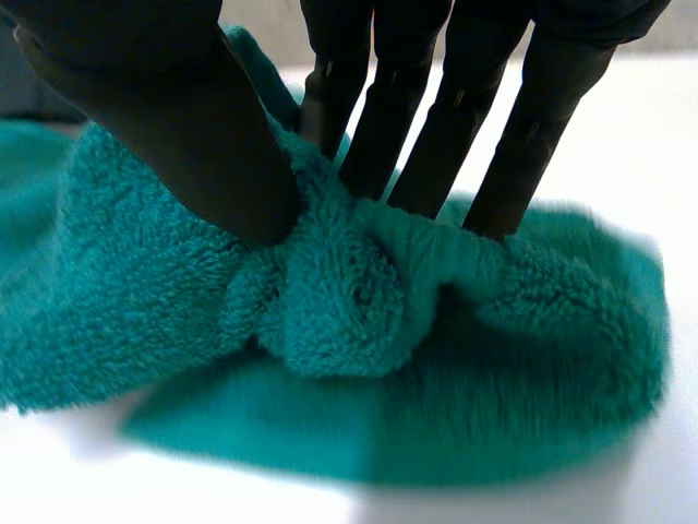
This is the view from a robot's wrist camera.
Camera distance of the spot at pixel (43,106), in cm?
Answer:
41.3
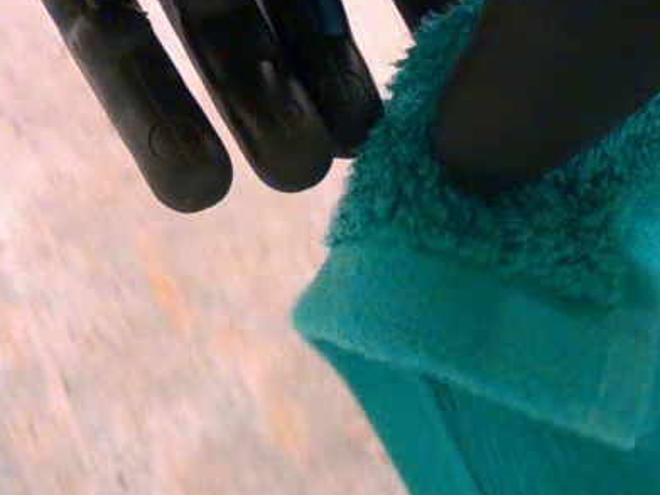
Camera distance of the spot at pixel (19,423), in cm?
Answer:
58.7
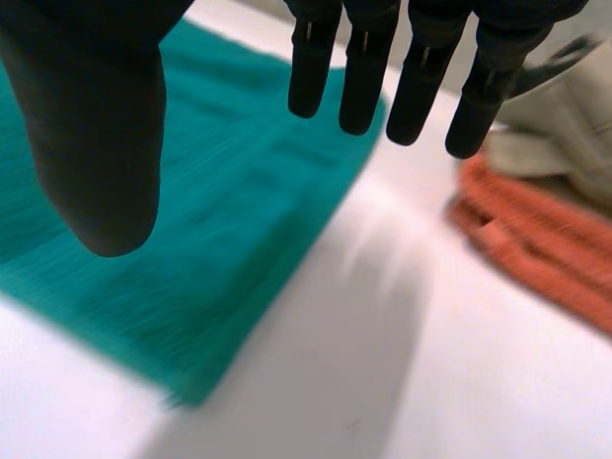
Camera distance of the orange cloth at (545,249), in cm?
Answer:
23.6
